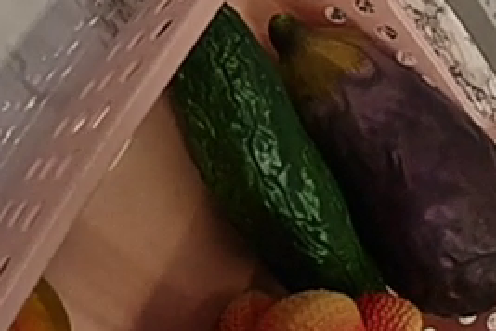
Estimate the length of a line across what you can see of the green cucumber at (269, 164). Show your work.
Real size ≈ 3.7 cm
Edges: (212, 195), (311, 143)
Size in the image = √((311 − 212)² + (195 − 143)²) = 112 px
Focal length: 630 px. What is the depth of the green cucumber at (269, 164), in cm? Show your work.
Depth = focal length × real size / size in the image = 630 × 3.7 / 112 = 20.8 cm
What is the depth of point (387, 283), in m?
0.244
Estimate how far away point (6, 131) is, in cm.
19.5
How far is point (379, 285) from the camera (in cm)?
23.6
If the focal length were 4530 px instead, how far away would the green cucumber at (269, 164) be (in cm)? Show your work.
Depth = focal length × real size / size in the image = 4530 × 3.7 / 112 = 149.7 cm
